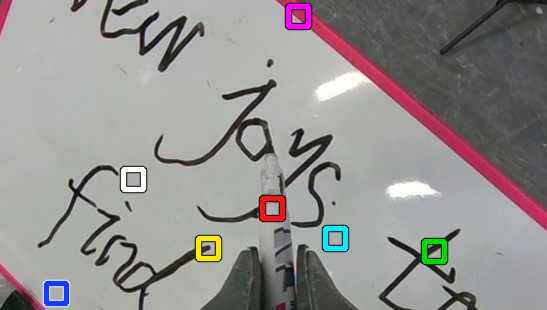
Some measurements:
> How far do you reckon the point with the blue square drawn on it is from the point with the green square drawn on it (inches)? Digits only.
10.2
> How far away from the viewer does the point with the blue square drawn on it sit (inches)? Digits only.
13.8
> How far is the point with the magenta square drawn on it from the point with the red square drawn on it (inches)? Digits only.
4.6
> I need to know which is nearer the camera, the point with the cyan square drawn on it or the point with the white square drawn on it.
point with the cyan square drawn on it
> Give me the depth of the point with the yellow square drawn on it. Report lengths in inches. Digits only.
11.4
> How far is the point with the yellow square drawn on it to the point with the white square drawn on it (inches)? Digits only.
2.4
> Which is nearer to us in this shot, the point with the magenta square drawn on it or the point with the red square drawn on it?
point with the red square drawn on it
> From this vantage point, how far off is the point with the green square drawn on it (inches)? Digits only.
9.3
